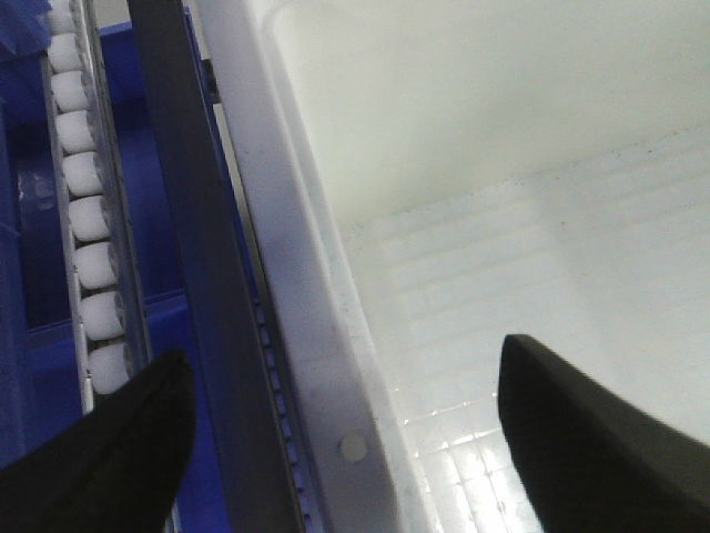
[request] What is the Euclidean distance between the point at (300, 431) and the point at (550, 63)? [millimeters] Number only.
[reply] 211
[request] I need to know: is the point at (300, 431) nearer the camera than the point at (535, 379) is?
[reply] no
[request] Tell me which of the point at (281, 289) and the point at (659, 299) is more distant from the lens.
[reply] point at (659, 299)
